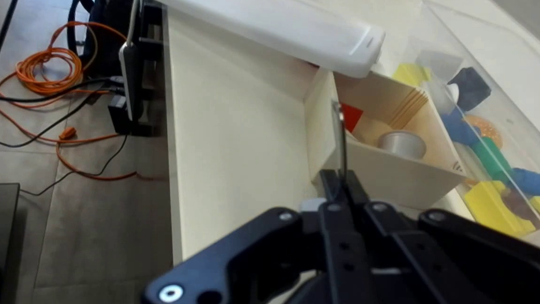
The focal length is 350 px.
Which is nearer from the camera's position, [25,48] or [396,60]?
[396,60]

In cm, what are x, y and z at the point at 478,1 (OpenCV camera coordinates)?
(42.3, -30.5, 69.8)

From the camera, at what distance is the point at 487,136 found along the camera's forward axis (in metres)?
0.37

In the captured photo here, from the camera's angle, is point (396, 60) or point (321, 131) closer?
point (321, 131)

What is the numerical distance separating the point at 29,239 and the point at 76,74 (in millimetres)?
690

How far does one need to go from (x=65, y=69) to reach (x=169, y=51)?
1.31 metres

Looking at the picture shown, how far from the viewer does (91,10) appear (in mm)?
1430

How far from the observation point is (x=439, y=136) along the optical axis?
1.167ft

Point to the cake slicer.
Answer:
[343, 138]

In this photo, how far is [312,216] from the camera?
131 millimetres

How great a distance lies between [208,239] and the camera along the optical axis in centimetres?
25.6

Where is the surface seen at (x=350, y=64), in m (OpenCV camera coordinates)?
(0.081, -0.088, 0.349)

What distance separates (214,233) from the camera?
26.1cm

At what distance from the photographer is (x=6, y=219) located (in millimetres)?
952

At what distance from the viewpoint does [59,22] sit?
1.63 m

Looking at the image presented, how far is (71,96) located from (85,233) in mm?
604

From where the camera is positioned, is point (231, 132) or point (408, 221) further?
point (231, 132)

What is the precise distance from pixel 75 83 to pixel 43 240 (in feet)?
2.18
